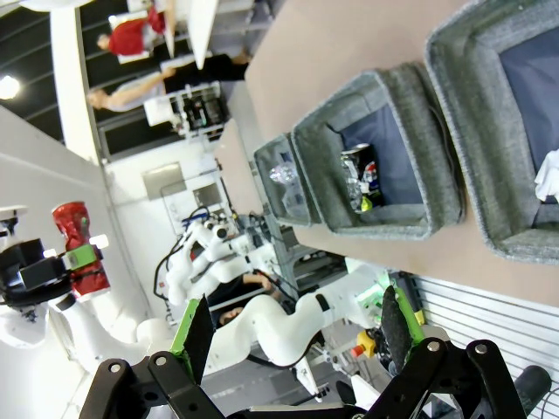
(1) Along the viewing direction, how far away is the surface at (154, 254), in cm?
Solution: 585.1 centimeters
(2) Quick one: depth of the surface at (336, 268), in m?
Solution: 2.274 meters
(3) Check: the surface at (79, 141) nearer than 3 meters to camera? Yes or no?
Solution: no
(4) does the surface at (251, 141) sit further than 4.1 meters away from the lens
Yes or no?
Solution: no
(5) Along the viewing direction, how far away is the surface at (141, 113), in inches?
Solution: 219.9 inches
